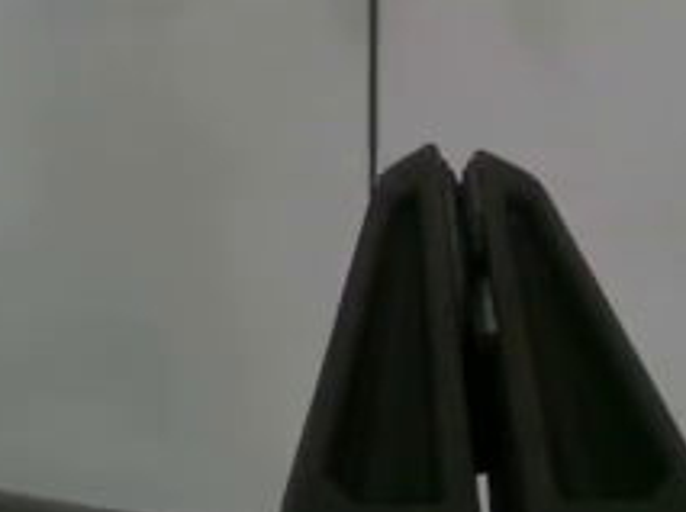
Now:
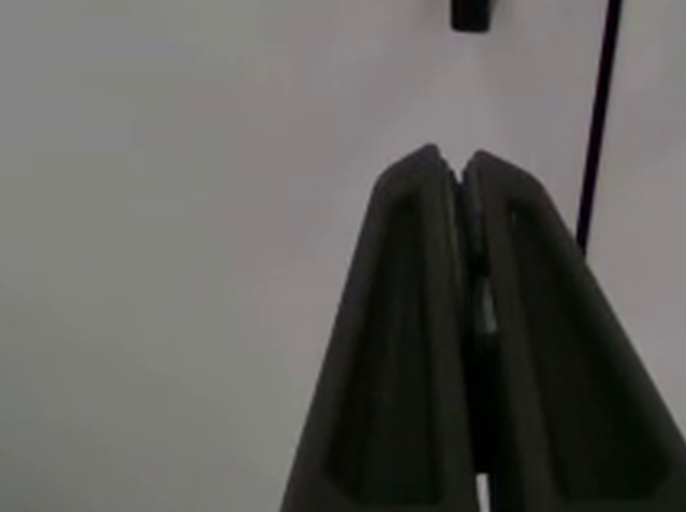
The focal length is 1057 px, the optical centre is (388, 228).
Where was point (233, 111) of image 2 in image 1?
out of view
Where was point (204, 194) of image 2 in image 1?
[89, 14]
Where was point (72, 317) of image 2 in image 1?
out of view
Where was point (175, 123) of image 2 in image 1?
out of view
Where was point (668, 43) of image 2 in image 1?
out of view
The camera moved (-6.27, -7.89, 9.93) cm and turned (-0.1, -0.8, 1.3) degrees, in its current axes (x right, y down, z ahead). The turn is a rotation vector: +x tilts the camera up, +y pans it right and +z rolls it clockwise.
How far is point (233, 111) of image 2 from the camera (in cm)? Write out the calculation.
In image 1: out of view, so can't triangulate
Depth by eye ≈ 32.9 cm
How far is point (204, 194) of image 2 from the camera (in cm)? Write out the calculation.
In image 1: (89, 14)
Lens distortion: small
Corrected for the turn = (89, 14) rotated by (0.1, 0.8, -1.3) degrees = (100, 20)
Parallax in y = 20 - 194 = -174 px
Pixels from centre = 20 - 228 = -208 px
Depth = (focal length · move down - pixels from centre · move ahead) / parallax = (1057 · (-7.89) - (-208) · 9.93) / (-174) = (-8339.73 - (-2065.44)) / (-174) = -6274.29 / (-174) = 36.1 cm
